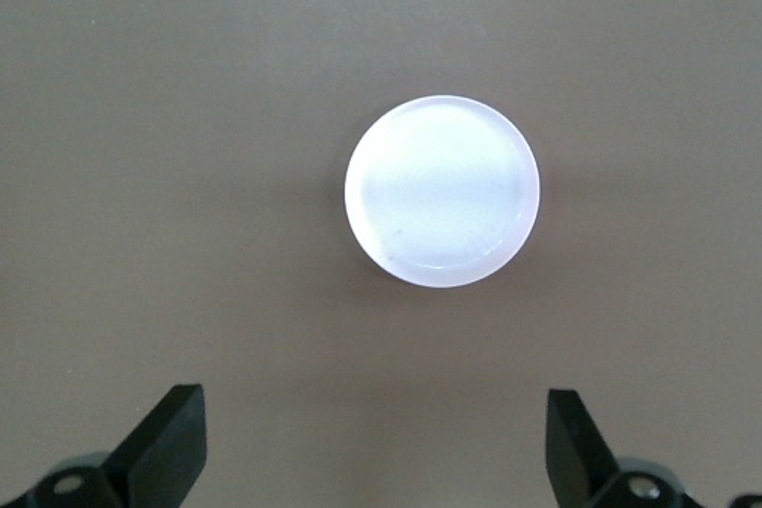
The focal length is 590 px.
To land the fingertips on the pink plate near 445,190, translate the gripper 40 millimeters to the right, 13 millimeters up and 408 millimeters forward.
